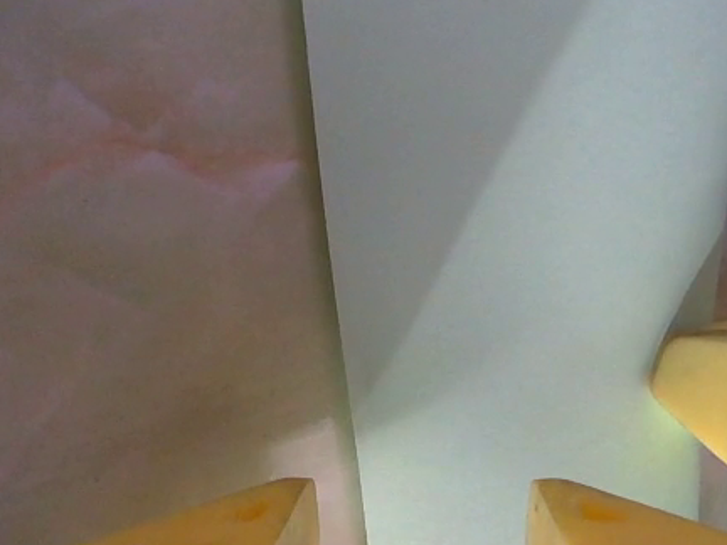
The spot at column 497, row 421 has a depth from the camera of 12.4 cm.
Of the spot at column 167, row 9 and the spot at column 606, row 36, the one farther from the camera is the spot at column 606, row 36.
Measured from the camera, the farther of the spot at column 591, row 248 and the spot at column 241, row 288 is the spot at column 591, row 248.
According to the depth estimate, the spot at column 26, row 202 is 7.6 cm from the camera.
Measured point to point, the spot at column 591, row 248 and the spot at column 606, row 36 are 3.9 cm apart.
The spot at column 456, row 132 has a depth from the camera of 10.3 cm.
